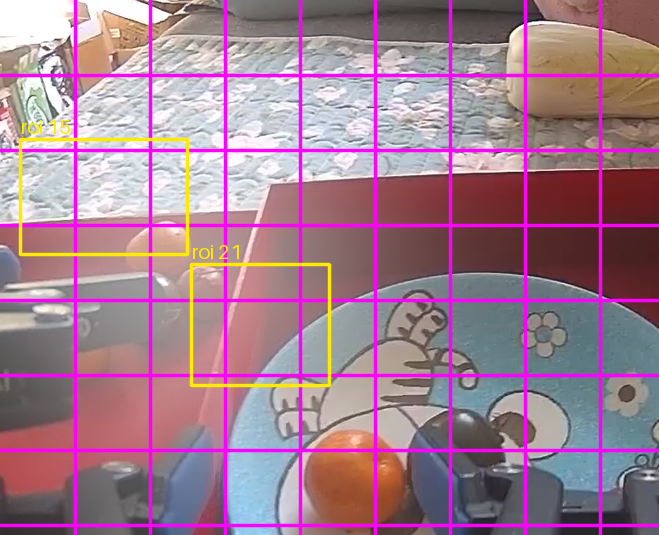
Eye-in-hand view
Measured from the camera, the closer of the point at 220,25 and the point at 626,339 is the point at 626,339.
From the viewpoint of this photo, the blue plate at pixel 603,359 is 11 inches away.
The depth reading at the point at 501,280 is 12 inches.
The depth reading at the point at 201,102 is 24 inches.
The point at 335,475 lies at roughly 9 inches from the camera.
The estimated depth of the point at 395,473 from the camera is 9 inches.
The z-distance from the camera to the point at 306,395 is 11 inches.
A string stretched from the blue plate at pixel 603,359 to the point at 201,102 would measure 19 inches.
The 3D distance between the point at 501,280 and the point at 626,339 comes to 3 inches.
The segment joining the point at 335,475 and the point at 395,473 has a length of 1 inch.
